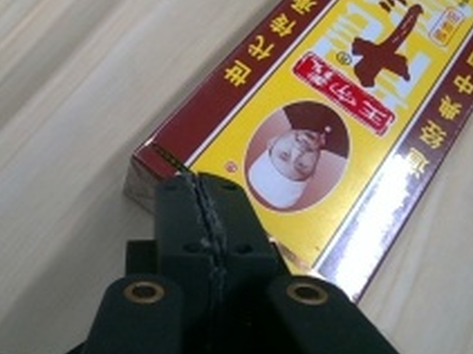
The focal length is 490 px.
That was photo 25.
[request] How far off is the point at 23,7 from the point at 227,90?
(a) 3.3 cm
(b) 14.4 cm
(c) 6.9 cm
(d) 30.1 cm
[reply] c
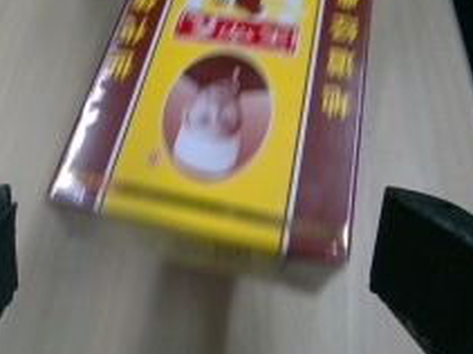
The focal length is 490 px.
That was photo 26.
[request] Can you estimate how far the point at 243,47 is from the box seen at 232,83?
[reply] 1.1 cm
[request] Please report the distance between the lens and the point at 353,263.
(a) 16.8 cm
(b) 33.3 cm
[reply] a
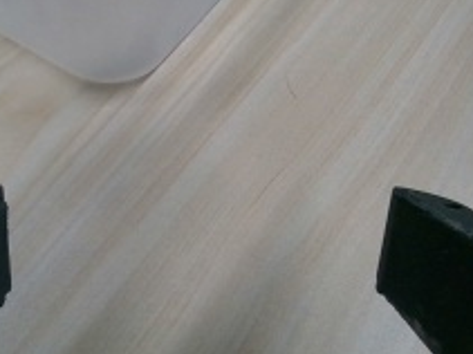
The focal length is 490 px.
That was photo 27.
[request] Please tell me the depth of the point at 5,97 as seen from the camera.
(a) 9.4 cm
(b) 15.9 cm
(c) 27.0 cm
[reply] b
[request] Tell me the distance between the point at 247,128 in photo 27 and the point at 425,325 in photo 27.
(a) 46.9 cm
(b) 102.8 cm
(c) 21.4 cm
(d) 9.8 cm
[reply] d
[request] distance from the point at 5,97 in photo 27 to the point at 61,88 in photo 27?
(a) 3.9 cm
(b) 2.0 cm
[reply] b
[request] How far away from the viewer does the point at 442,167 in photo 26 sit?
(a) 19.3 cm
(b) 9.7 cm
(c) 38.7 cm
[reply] a
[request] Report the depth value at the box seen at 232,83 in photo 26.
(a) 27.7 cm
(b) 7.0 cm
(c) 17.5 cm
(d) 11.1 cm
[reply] d
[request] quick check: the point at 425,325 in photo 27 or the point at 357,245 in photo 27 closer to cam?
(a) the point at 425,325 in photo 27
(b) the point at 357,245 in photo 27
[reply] a
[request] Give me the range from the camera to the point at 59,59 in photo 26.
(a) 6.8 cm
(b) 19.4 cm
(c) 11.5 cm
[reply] b
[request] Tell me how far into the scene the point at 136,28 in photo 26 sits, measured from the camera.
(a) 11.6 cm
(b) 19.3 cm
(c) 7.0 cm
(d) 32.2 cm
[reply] a
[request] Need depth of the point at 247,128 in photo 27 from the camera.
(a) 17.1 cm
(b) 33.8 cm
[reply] a
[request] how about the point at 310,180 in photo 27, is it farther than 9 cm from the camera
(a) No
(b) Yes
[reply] b
